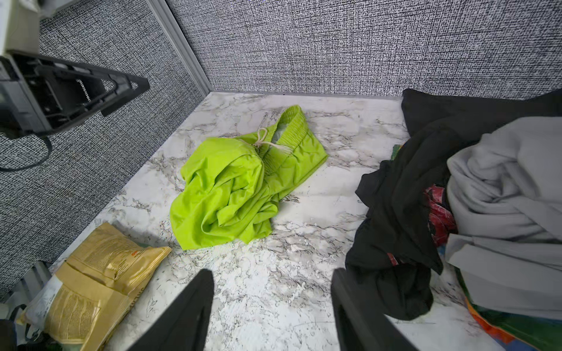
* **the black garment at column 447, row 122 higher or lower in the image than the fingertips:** higher
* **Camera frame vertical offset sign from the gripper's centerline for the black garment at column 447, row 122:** up
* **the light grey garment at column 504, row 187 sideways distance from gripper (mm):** right 249
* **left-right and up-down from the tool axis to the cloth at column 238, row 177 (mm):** left 58, down 83
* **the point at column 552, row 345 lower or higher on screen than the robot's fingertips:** lower
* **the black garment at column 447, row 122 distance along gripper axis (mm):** 234
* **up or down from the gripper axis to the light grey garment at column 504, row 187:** down
